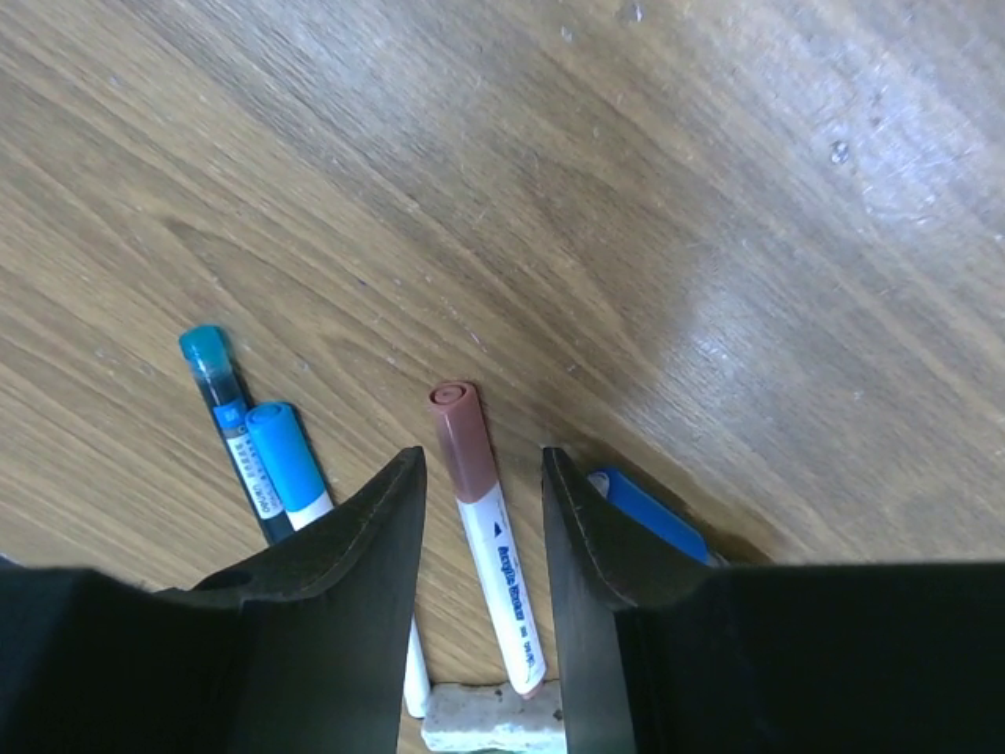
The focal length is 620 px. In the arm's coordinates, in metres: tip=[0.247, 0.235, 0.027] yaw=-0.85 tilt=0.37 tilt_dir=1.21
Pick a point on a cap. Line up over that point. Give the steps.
Cap: pixel (462, 432)
Spot straight below the gripper: (488, 441)
Offset right in the picture ≈ -0.005 m
Offset up in the picture ≈ 0.005 m
Picture right, in the arm's axes = (cos(yaw), sin(yaw)) = (cos(-0.85), sin(-0.85)) = (0.660, -0.751)
Picture up, in the arm's axes = (-sin(yaw), cos(yaw)) = (0.751, 0.660)
Move = offset right · picture right + offset up · picture up = -0.005 · (0.660, -0.751) + 0.005 · (0.751, 0.660) = (0.000, 0.007) m
New position = tip + move = (0.247, 0.235) + (0.000, 0.007) = (0.247, 0.242) m
Distance to move = √(0.000² + 0.007²) = 0.007 m
Already lined up (within 0.02 m)? 0.007 < 0.02, so yes
